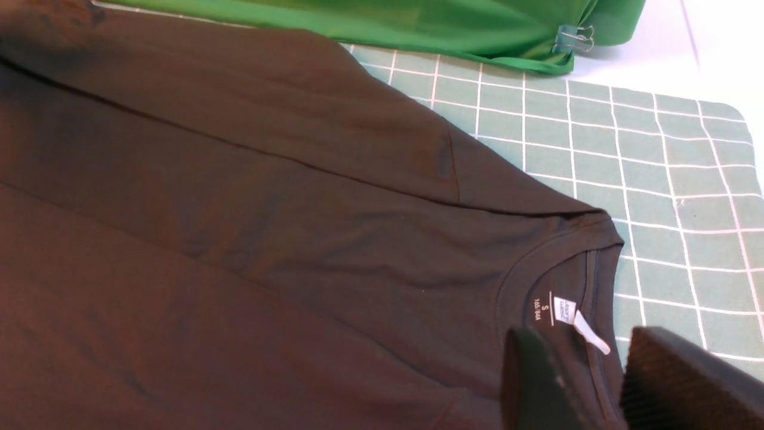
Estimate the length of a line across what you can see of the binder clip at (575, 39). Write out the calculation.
Actual size ≈ 4.2 cm
Opposite edges: (555, 38), (593, 40)
Size in pixels = √((593 - 555)² + (40 - 38)²) = 38 px
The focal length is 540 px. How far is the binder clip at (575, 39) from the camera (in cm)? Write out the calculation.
Distance from the camera = focal length · actual size / size in pixels = 540 · 4.2 / 38 = 59.7 cm
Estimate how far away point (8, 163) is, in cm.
47.2
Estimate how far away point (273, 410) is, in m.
0.376
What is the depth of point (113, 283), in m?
0.418
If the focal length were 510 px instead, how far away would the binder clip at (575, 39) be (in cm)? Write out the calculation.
Distance from the camera = focal length · actual size / size in pixels = 510 · 4.2 / 38 = 56.4 cm
